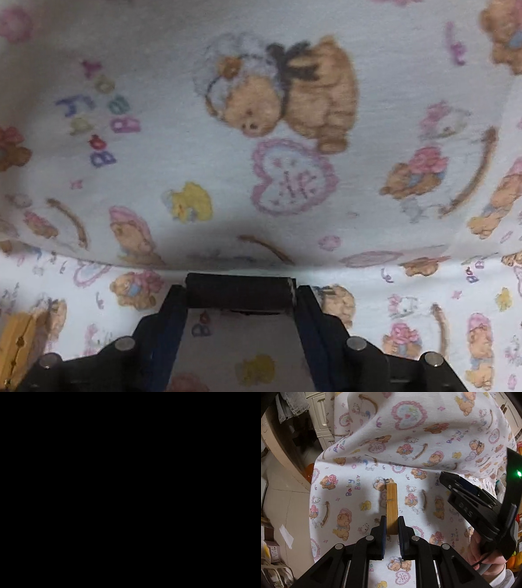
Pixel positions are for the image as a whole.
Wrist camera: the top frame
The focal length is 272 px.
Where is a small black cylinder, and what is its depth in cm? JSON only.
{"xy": [238, 292], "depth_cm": 11.4}
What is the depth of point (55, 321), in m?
0.13
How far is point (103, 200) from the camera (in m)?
0.10
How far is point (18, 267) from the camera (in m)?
0.16
